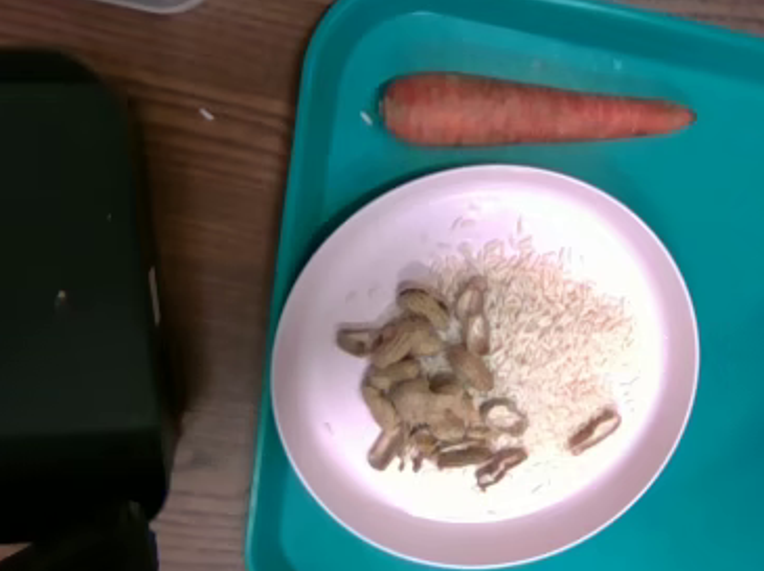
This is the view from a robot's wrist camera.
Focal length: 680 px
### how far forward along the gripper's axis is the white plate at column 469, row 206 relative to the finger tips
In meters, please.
Still 0.202 meters.

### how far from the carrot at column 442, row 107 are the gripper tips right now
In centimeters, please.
19.2 centimeters from the fingertips.

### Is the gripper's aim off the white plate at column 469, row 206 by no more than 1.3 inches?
yes

